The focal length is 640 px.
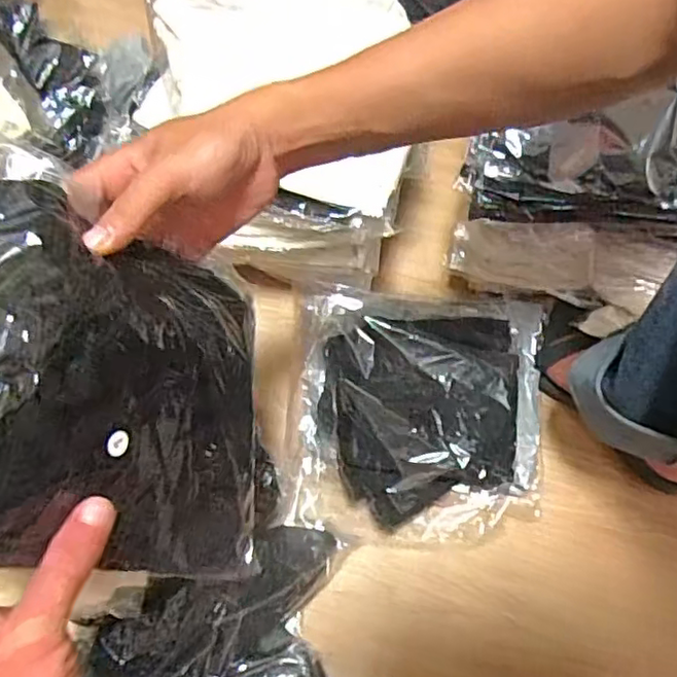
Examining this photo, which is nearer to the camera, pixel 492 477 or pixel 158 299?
pixel 158 299

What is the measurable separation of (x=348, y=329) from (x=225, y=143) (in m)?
0.317

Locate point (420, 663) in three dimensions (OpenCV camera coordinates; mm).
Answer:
(75, 299, 588)

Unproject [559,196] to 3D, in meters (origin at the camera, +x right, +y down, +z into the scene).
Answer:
(0.191, -0.123, 0.551)

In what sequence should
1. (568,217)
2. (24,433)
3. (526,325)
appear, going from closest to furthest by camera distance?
(24,433) → (568,217) → (526,325)

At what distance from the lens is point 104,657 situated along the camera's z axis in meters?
0.549

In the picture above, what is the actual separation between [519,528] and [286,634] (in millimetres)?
246

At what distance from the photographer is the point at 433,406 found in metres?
0.615

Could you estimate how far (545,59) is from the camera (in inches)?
13.38

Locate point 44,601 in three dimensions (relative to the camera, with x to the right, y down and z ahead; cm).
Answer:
(-12.8, 11.5, 27.9)

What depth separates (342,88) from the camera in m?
0.363

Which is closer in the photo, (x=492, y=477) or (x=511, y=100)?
(x=511, y=100)

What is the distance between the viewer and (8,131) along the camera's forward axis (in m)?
0.537

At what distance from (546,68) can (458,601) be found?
0.475 meters

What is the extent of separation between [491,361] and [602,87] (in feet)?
1.075

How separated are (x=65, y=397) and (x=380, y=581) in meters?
0.409

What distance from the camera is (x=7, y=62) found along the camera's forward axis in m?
0.545

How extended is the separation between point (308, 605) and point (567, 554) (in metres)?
0.256

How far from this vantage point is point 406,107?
1.199 ft

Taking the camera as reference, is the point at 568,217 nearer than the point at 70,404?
No

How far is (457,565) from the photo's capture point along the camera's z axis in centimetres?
61.8

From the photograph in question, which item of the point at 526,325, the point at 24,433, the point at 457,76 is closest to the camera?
the point at 24,433

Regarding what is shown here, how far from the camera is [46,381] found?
29.6cm
